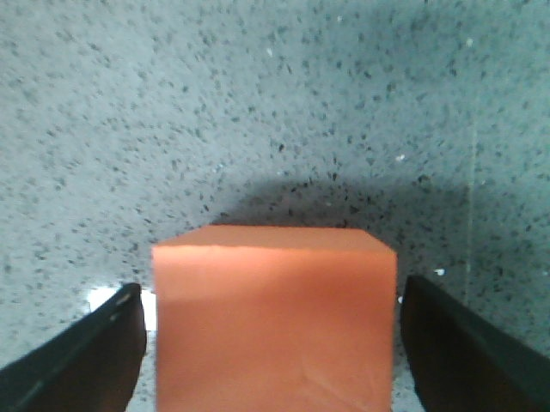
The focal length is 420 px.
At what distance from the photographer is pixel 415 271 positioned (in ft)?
0.519

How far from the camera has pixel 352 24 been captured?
0.159 m

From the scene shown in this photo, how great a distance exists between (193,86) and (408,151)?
8.5 centimetres

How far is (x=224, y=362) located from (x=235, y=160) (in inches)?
3.18

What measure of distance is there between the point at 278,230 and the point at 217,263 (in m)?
0.047

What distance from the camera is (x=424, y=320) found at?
0.328ft

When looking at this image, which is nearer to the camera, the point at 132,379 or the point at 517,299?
the point at 132,379

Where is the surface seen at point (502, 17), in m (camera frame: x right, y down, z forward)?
(0.084, -0.065, 0.156)

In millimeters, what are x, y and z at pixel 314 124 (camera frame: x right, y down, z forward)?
(16, -27, 160)

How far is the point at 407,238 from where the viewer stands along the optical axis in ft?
0.519

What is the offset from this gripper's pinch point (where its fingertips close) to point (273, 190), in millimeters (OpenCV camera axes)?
(-2, -34, 45)

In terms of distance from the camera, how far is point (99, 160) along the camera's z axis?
0.165 meters

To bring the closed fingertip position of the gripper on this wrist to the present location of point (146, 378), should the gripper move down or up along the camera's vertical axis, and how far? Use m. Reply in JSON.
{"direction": "down", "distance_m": 0.038}

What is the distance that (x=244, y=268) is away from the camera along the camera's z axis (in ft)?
0.331

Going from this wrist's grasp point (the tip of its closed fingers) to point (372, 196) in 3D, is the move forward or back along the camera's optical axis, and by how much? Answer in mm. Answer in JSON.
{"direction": "forward", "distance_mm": 42}

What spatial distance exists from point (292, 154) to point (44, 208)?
0.099 metres

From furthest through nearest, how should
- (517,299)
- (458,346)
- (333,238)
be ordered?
(517,299)
(333,238)
(458,346)

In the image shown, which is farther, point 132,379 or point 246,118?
point 246,118

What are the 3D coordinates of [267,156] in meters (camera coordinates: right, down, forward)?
(-0.002, -0.015, 0.161)

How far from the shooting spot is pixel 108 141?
0.541 ft

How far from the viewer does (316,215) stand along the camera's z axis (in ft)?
0.525

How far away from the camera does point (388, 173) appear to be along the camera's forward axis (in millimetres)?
159

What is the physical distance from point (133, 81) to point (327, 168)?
0.269ft

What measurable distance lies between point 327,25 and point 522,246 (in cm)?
10.9

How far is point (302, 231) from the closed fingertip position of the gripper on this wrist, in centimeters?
3.5

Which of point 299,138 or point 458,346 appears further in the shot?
point 299,138

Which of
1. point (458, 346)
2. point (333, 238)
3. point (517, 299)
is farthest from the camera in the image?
point (517, 299)
